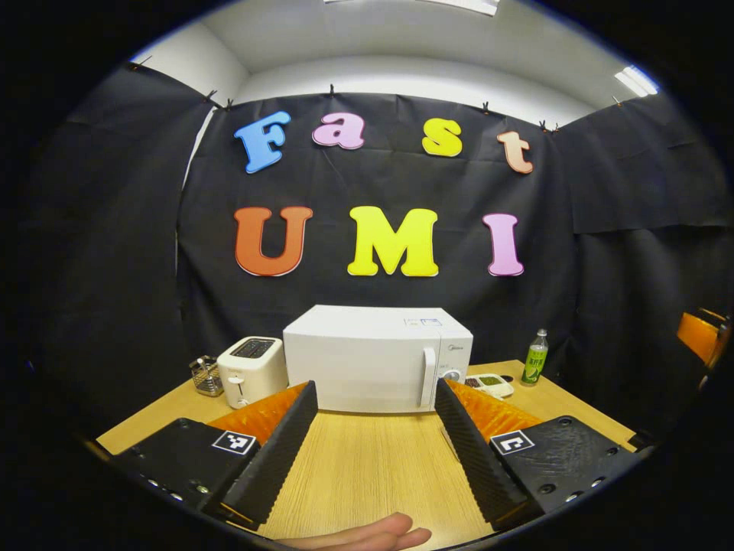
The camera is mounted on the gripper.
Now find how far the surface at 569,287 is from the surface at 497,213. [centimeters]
Roughly 52.0 centimeters.
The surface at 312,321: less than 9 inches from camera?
No
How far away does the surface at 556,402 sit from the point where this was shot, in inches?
Depth: 16.5 inches.
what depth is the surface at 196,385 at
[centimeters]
45.7 centimeters.
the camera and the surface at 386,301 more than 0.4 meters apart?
Yes
